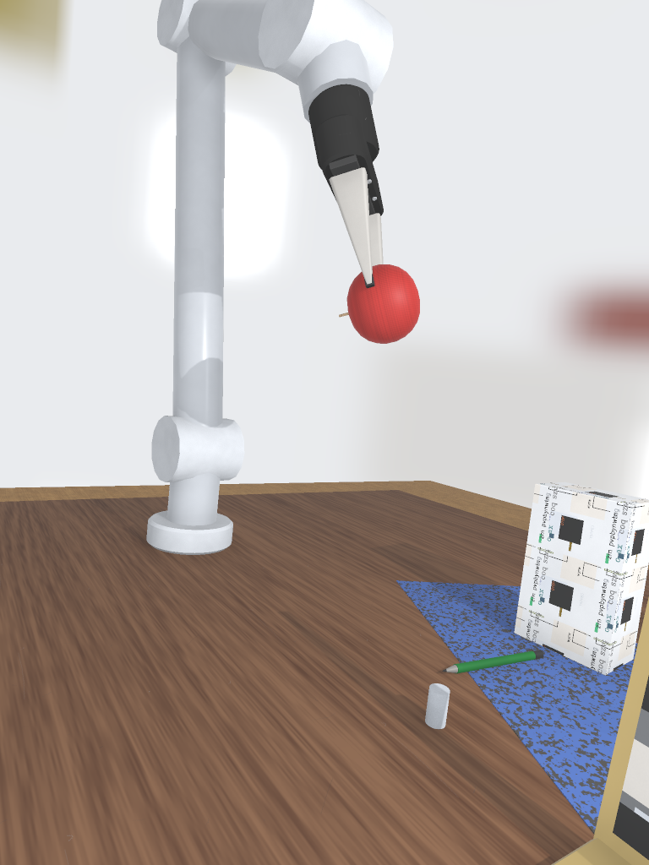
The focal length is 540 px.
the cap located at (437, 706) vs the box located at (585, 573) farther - the box
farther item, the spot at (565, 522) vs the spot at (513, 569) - the spot at (513, 569)
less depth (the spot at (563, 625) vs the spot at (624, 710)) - the spot at (624, 710)
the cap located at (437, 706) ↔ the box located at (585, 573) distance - 0.226 metres
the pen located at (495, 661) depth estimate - 0.510 metres
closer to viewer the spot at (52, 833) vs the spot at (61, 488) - the spot at (52, 833)
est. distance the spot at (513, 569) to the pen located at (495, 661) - 0.344 metres
